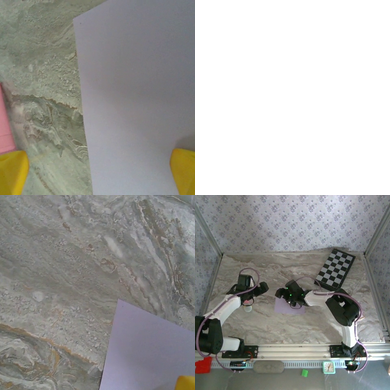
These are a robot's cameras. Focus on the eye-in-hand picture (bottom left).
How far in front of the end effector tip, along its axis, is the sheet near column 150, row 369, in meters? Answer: Along the gripper's pointing direction, the sheet near column 150, row 369 lies ahead of the fingertips by 0.127m.
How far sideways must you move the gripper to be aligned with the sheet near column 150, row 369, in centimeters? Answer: To line the gripper up with the sheet near column 150, row 369, it needs to move 9.6cm right.
